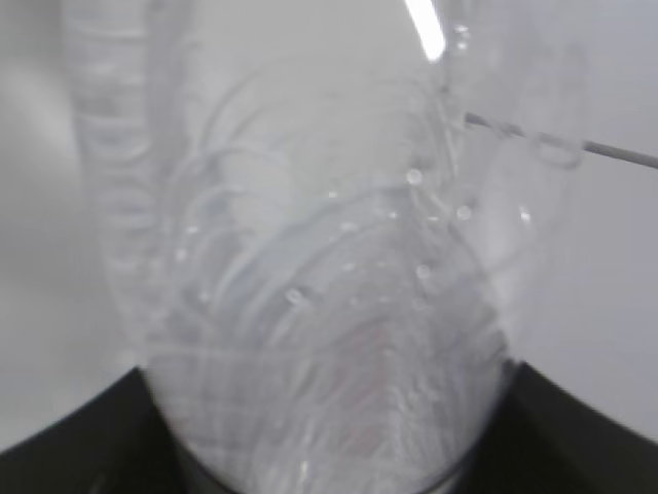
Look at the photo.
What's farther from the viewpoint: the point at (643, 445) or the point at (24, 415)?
The point at (24, 415)
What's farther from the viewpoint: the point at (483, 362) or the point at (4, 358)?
The point at (4, 358)
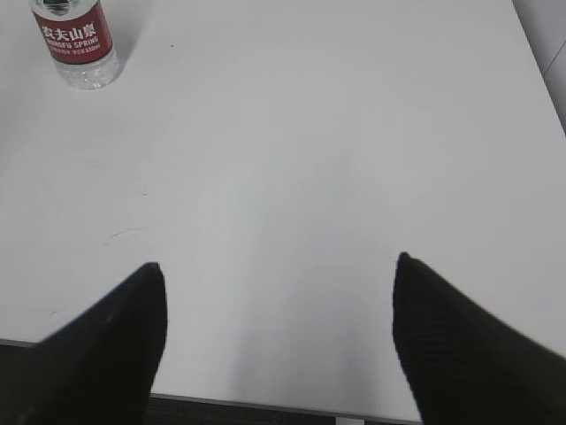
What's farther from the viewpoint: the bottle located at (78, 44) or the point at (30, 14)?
The point at (30, 14)
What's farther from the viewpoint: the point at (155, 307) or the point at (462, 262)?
The point at (462, 262)
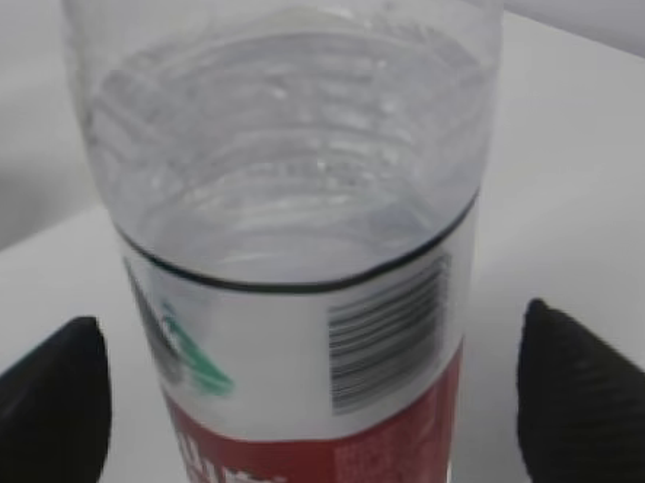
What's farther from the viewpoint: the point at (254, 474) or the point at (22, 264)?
The point at (22, 264)
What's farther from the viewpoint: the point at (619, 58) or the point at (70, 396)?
The point at (619, 58)
